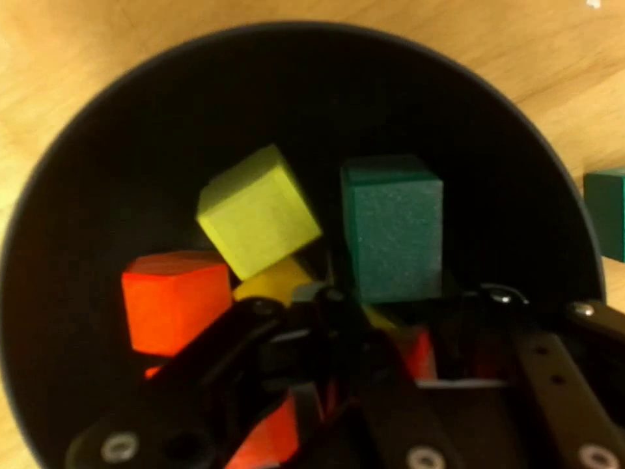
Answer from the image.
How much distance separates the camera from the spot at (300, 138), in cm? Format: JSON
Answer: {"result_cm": 18.2}
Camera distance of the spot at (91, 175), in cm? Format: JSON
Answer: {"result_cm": 15.0}
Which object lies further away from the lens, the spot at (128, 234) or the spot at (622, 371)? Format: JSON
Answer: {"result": "spot at (128, 234)"}
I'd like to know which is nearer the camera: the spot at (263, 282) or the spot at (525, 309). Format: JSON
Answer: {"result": "spot at (525, 309)"}
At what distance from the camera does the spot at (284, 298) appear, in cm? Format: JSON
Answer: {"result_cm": 16.7}
